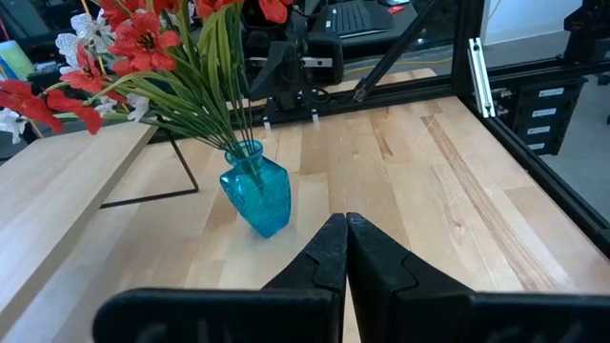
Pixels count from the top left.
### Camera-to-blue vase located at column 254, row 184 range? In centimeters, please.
Relative to the camera, the blue vase located at column 254, row 184 sits at a depth of 35.9 centimeters.

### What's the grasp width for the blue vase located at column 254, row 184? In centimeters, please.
The width of the blue vase located at column 254, row 184 is 7.3 centimeters.

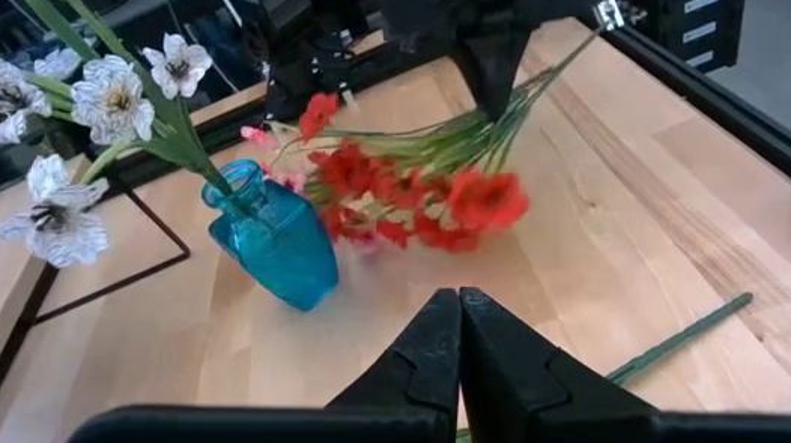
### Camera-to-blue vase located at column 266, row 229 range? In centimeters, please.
Relative to the camera, the blue vase located at column 266, row 229 sits at a depth of 35.2 centimeters.

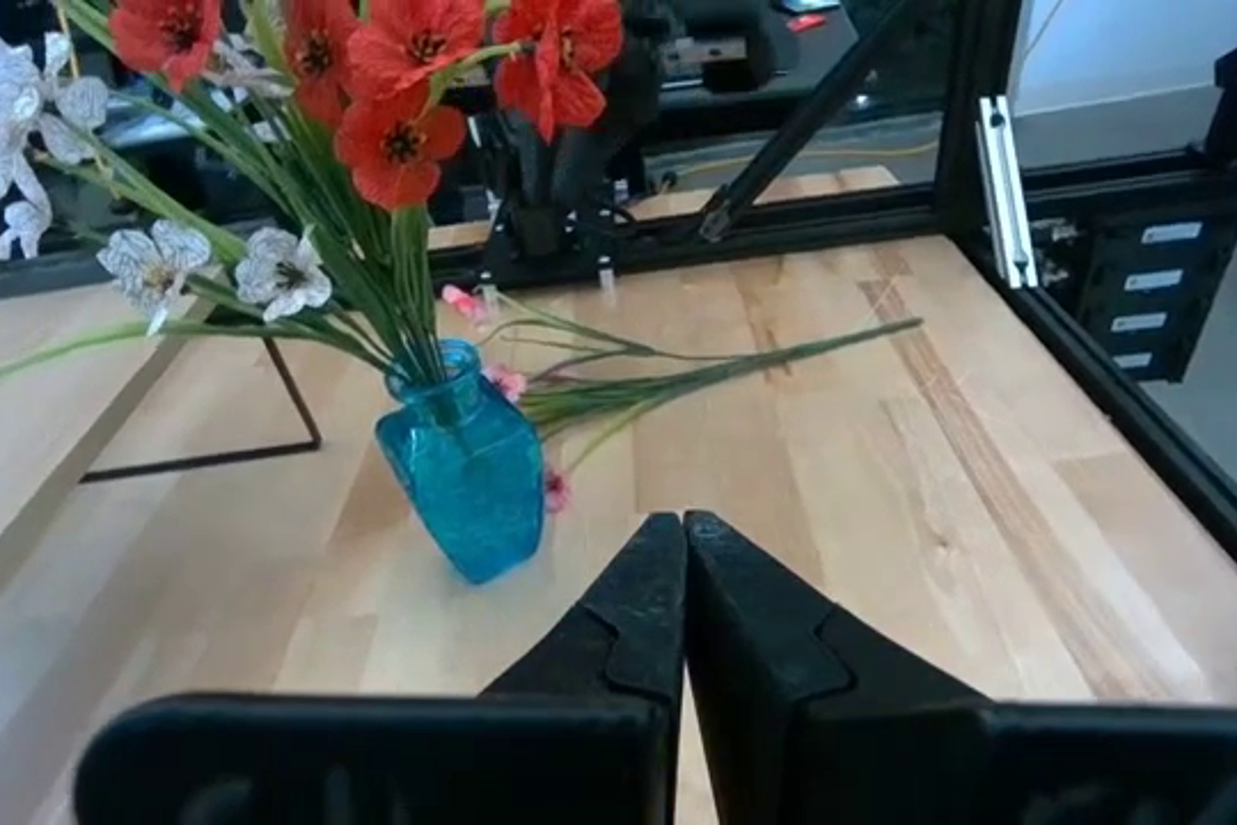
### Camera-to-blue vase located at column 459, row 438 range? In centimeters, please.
Relative to the camera, the blue vase located at column 459, row 438 sits at a depth of 35.9 centimeters.

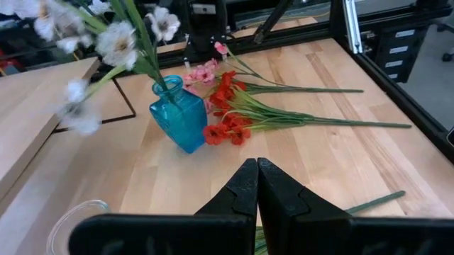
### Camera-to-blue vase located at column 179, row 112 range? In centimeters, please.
Relative to the camera, the blue vase located at column 179, row 112 sits at a depth of 34.1 centimeters.

